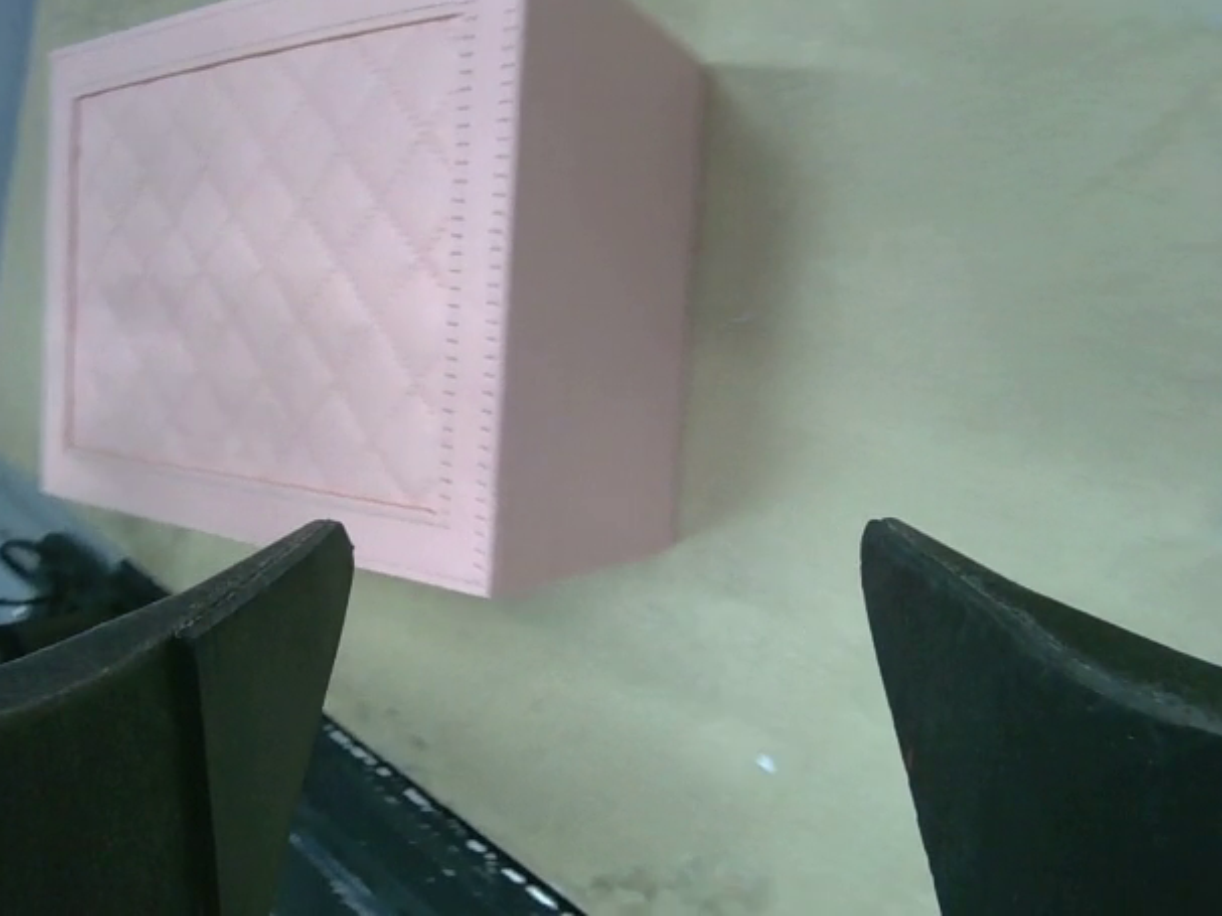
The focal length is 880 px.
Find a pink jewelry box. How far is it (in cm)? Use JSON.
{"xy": [373, 220], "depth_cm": 24.4}
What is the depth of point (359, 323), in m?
0.25
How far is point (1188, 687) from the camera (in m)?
0.08
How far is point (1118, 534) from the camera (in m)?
0.24
